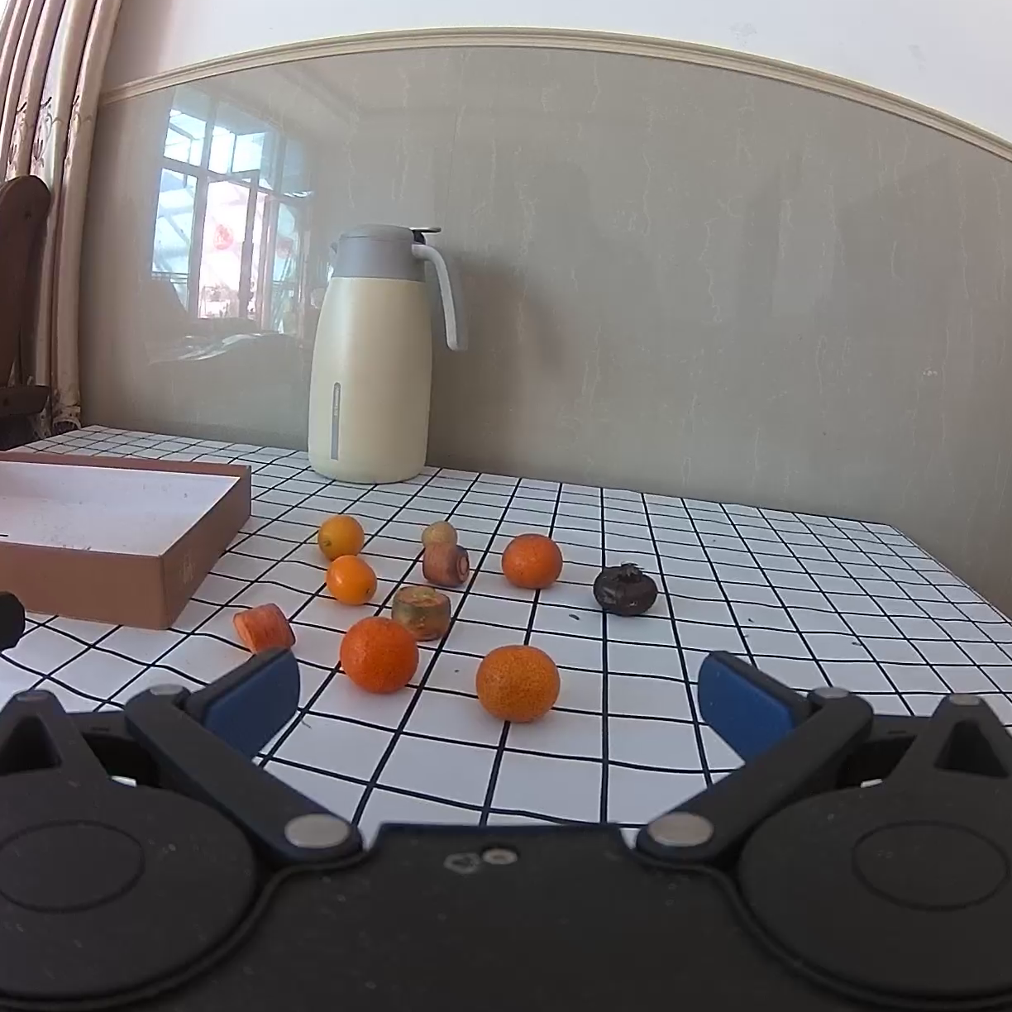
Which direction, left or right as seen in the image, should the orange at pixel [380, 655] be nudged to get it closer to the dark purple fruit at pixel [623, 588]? Right
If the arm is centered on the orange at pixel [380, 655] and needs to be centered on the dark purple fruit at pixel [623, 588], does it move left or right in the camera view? Right
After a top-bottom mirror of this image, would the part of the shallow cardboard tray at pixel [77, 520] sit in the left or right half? Left
